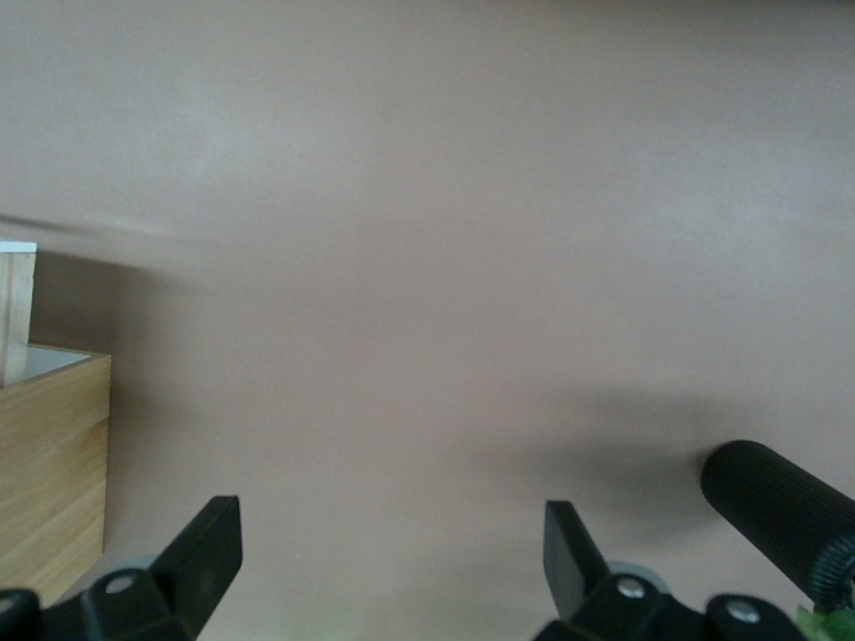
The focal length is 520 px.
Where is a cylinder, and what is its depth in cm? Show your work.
Location: (796, 520)
Edge pixels: (761, 551), (826, 483)
Size in pixels = √((826 − 761)² + (551 − 483)²) = 94 px
True size ≈ 8.8 cm
Distance = focal length × true size / size in pixels = 520 × 8.8 / 94 = 48.7 cm
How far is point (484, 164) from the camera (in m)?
0.541
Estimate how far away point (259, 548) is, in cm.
61.9
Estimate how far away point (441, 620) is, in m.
0.633
